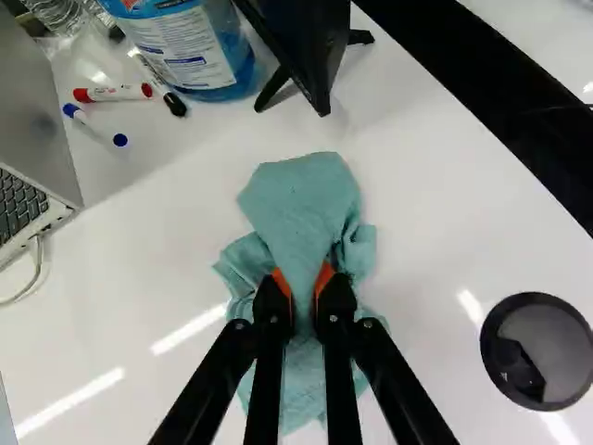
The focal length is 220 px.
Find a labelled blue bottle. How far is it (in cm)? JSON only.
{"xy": [191, 51], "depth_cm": 20.3}
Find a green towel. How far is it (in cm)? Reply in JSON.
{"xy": [301, 200], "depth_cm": 16.3}
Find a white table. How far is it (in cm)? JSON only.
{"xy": [426, 233], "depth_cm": 20.2}
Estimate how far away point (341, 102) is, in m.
0.24
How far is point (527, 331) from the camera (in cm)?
17.3
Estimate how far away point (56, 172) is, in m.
0.24
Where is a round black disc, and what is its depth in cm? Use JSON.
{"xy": [546, 343], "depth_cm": 16.9}
